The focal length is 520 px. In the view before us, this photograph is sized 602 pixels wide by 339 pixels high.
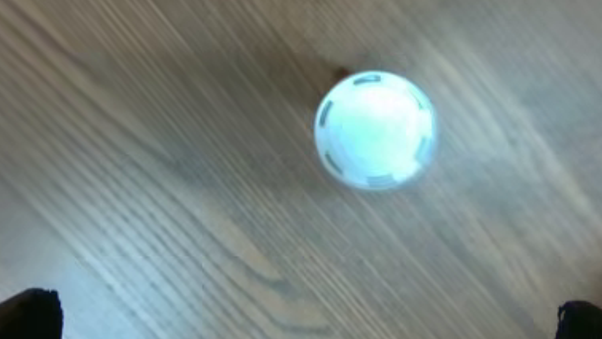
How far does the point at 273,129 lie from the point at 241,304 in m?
0.10

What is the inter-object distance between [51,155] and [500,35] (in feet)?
0.84

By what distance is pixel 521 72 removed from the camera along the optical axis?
273mm

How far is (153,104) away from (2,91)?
8.6cm

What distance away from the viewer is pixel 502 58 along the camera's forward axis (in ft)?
0.89

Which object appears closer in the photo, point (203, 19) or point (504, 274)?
point (203, 19)

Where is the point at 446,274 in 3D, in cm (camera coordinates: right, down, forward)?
(8.3, 5.9, 29.7)

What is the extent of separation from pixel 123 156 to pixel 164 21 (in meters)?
0.08

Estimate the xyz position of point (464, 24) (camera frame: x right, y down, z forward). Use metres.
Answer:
(0.087, -0.077, 0.270)

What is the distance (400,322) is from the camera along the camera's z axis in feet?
1.00

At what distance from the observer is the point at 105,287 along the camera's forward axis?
1.006ft

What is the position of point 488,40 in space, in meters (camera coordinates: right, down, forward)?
(0.100, -0.069, 0.271)

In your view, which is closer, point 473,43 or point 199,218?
point 473,43

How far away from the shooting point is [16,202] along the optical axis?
29.9cm

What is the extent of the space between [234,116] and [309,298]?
0.369 ft

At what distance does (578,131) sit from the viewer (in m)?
0.28

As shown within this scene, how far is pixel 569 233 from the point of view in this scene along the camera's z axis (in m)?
0.29

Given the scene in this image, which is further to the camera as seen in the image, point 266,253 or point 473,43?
point 266,253

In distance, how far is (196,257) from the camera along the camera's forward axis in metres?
0.30

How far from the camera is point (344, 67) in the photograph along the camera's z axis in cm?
27.6

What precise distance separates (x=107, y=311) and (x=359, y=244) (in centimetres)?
15.3
